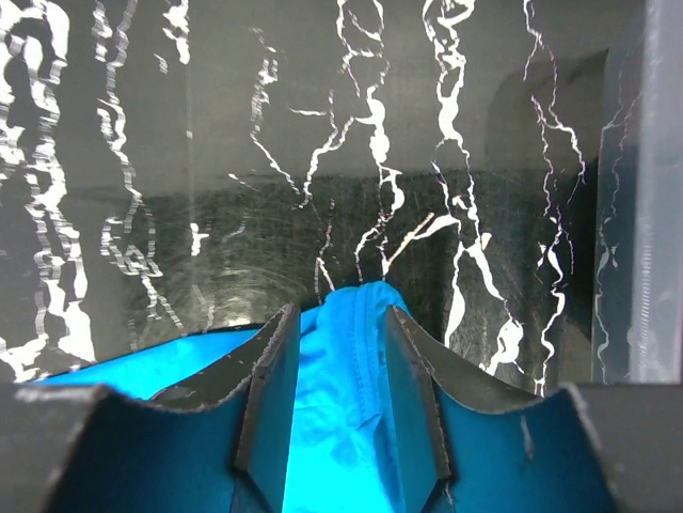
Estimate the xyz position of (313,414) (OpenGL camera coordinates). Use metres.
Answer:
(-0.015, -0.072, -0.197)

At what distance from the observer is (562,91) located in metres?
0.188

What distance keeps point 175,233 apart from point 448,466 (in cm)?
18.6

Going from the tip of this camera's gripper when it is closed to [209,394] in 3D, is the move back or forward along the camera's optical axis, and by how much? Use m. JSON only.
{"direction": "back", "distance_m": 0.075}

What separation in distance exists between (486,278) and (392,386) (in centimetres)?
9.1

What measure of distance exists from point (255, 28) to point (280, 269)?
0.117 metres

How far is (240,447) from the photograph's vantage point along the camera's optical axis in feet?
0.223

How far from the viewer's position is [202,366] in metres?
0.204

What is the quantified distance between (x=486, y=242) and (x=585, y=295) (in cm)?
5.2

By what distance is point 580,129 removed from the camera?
18.8cm

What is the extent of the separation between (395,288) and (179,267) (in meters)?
0.109

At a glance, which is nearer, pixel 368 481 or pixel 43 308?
pixel 368 481

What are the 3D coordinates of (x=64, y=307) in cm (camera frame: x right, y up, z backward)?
(-14.9, -2.4, -21.9)

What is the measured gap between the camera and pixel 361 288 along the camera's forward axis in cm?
19.1

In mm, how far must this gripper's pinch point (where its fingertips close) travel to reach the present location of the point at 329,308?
42

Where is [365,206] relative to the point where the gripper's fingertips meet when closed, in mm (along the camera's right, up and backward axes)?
(11, 45, -51)

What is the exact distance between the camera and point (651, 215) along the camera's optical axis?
0.103 meters

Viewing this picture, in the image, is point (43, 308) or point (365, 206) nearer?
point (365, 206)

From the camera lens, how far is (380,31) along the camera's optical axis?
0.194 m

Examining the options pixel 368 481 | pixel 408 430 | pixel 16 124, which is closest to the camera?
pixel 408 430

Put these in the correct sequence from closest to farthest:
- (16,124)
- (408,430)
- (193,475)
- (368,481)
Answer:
1. (193,475)
2. (408,430)
3. (368,481)
4. (16,124)

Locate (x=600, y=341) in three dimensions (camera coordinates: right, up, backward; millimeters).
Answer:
(115, -36, -188)

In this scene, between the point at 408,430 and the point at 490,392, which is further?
the point at 408,430

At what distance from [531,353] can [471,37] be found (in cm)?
14.9

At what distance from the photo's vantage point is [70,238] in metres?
0.216

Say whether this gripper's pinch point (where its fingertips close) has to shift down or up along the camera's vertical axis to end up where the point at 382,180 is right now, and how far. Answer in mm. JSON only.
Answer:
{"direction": "up", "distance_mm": 58}

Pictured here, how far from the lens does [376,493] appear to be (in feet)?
0.633
